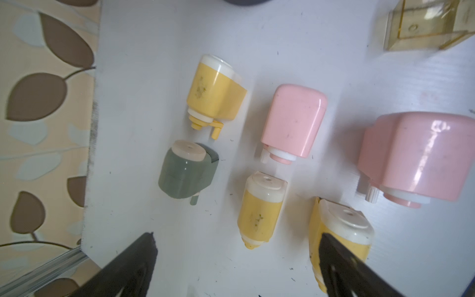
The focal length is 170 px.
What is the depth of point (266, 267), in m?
0.27
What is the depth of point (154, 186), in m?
0.35
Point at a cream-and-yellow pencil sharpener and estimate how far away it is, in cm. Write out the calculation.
Location: (216, 95)
Endpoints: (198, 129), (229, 64)
Size in the image = √((229 − 198)² + (129 − 64)²) = 72 px
Real size ≈ 8.5 cm
Depth = focal length × real size / size in the image = 170 × 8.5 / 72 = 20.1 cm
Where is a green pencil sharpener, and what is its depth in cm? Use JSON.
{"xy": [190, 162], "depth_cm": 21.9}
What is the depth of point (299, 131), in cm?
16.4
